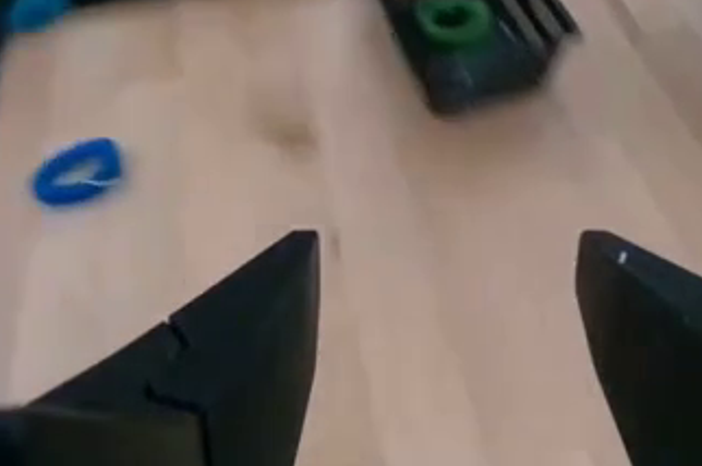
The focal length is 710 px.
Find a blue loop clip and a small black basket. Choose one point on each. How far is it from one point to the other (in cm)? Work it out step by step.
Blue loop clip: pixel (97, 153), depth ≈ 47.7 cm
Small black basket: pixel (469, 72), depth ≈ 45.4 cm
Gap across the image ≈ 25.4 cm
Depth gap = 47.7 − 45.4 = 2.3 cm
Total distance = √(gap across the image² + depth gap²) = √(25.4² + 2.3²) = 25.5 cm
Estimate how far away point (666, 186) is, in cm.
43.2
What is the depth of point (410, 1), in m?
0.56
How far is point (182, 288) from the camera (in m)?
0.41
